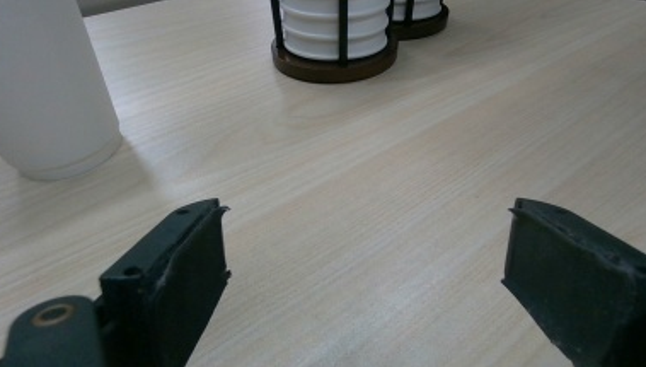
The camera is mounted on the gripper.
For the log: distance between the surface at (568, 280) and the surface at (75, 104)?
Just about 22.3 centimetres.

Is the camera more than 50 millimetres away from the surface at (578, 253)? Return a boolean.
True

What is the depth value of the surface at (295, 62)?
About 28.1 centimetres from the camera.

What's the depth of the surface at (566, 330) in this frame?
That's 7.4 centimetres.

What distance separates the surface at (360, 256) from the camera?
15.9 centimetres or so.

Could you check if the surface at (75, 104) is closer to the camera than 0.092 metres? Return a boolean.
False

